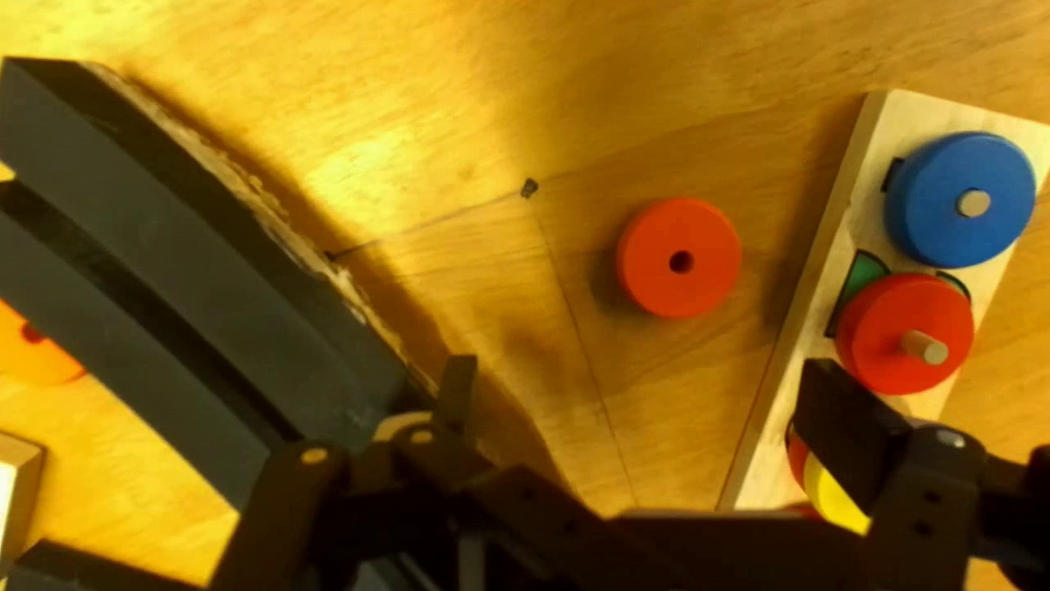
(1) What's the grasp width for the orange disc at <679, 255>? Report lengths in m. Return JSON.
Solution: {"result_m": 0.036}
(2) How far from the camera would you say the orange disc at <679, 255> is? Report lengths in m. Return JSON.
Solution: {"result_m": 0.181}
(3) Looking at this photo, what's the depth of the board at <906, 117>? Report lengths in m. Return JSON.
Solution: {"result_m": 0.166}
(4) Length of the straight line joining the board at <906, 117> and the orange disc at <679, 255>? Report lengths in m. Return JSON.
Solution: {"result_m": 0.071}
